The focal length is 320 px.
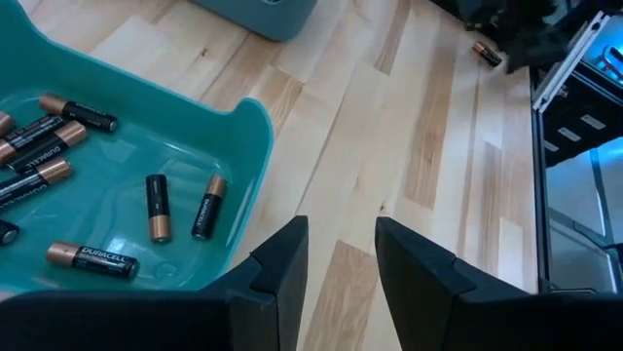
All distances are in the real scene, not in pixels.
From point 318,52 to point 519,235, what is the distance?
1.022ft

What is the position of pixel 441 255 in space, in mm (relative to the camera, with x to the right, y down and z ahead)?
(31, 18, 76)

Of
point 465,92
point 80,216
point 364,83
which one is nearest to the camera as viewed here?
point 80,216

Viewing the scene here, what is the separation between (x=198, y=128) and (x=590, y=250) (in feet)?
6.854

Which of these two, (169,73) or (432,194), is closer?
(169,73)

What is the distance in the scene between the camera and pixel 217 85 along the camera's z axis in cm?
29.9

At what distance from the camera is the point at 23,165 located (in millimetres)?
205

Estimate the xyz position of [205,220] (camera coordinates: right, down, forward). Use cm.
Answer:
(-7.9, 3.0, 23.0)

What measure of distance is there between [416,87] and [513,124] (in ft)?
0.532

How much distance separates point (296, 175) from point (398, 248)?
0.211 m

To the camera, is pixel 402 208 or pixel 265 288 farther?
pixel 402 208

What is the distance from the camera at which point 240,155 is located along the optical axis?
0.816 feet

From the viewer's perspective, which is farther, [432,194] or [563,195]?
[563,195]

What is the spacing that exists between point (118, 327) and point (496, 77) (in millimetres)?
561

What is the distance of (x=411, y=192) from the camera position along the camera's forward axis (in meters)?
0.328

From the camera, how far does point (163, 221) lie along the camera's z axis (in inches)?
8.62

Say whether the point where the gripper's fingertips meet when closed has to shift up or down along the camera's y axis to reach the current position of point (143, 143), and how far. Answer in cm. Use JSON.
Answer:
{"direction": "up", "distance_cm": 4.7}

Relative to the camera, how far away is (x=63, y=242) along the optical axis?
19.6cm

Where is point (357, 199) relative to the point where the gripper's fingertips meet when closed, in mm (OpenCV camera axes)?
(31, 0, 192)

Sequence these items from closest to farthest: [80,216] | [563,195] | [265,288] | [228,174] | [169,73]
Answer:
[265,288] → [80,216] → [228,174] → [169,73] → [563,195]

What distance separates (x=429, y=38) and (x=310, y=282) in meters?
0.390

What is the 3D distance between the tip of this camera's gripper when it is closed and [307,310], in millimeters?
159

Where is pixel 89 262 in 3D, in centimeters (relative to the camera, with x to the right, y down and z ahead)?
(-14.0, 5.2, 19.5)

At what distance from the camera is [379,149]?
336mm

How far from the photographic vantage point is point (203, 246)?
0.761 feet

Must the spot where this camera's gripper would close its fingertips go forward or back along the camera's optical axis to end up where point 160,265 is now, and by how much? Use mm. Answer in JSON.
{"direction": "forward", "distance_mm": 108}

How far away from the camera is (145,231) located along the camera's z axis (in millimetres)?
223
